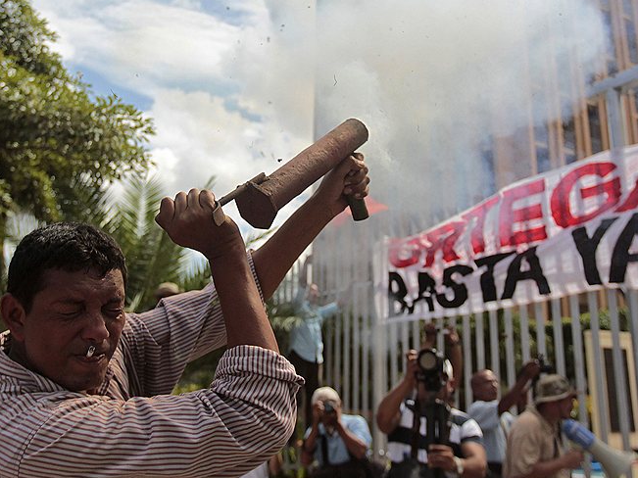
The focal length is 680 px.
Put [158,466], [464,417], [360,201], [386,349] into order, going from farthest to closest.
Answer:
1. [386,349]
2. [464,417]
3. [360,201]
4. [158,466]

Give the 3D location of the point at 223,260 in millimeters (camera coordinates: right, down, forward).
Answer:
(-163, 36, 1181)

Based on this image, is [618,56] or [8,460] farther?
[618,56]

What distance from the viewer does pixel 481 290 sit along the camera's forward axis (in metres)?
4.83

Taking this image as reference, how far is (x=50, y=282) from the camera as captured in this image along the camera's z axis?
46.2 inches

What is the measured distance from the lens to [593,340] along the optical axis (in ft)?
15.3

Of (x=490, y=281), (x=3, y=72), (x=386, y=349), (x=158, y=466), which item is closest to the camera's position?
(x=158, y=466)

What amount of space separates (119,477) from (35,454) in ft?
0.41

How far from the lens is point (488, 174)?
5.08 m

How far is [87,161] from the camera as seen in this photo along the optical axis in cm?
808

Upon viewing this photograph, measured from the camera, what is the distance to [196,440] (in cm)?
104

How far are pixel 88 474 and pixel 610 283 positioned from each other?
3781 millimetres

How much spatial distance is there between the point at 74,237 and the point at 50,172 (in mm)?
8757

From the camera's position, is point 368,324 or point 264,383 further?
point 368,324

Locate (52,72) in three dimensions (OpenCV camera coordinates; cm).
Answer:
(-364, -228, 952)

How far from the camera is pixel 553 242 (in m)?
4.42

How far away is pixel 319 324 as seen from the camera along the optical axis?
728cm

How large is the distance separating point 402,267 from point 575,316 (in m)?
1.53

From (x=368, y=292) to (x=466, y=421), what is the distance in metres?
2.43

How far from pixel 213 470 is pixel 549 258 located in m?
3.73

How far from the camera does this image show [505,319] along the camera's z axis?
5117 millimetres

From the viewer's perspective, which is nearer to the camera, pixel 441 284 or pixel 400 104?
pixel 400 104

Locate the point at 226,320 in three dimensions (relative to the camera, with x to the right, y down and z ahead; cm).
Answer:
(-15, 14, 115)
